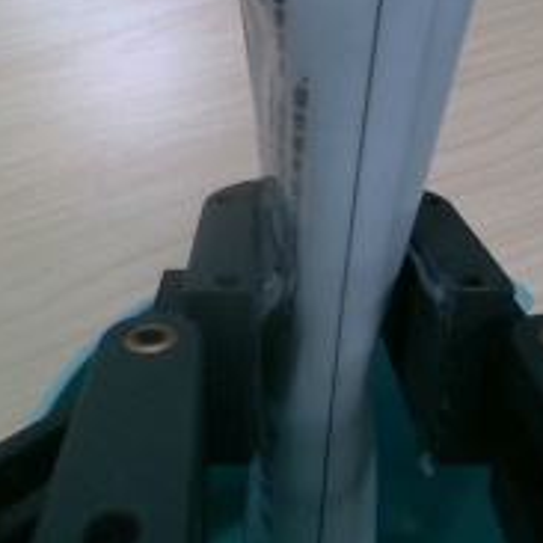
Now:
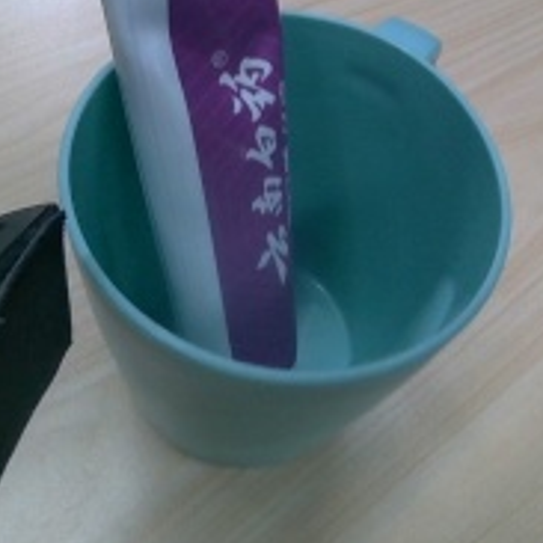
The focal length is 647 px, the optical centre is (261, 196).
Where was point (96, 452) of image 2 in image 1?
out of view
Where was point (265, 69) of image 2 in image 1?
moved
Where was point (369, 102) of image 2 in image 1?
hidden
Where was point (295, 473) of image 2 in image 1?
out of view
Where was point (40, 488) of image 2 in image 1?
out of view
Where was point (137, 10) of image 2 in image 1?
moved
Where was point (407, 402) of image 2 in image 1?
out of view
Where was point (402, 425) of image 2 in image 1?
out of view
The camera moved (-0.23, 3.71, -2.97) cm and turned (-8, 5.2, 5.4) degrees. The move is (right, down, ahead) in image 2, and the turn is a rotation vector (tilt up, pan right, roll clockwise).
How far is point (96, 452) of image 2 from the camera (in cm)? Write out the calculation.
Same point in image 1: out of view, so can't triangulate
Estimated depth ≈ 18.5 cm
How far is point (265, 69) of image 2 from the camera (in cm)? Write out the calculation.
Same point in image 1: it moved, so can't triangulate
Estimated depth ≈ 13.5 cm
